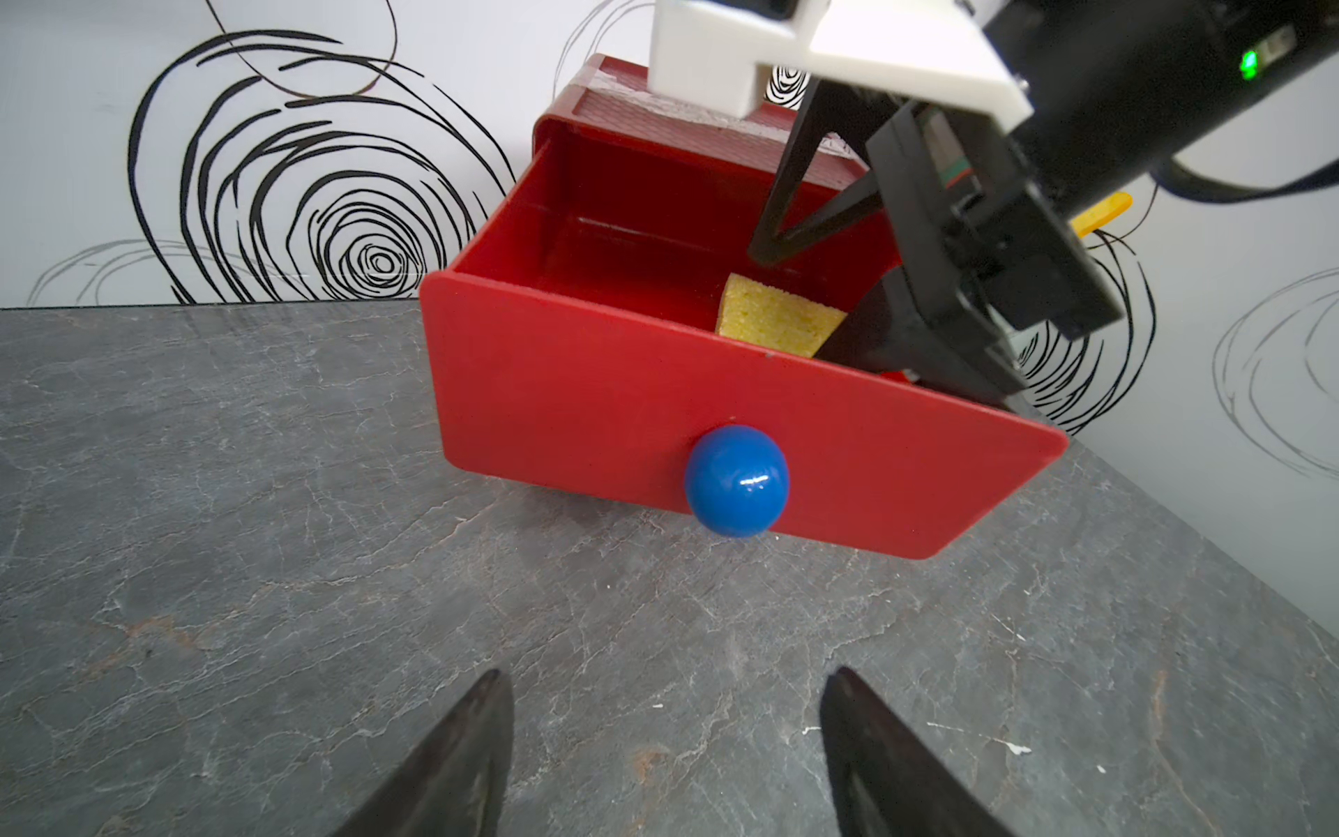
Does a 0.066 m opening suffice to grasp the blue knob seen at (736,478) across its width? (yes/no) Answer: yes
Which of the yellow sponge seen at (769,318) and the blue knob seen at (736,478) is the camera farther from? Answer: yellow sponge
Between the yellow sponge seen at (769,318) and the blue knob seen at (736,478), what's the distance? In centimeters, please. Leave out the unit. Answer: 12.4
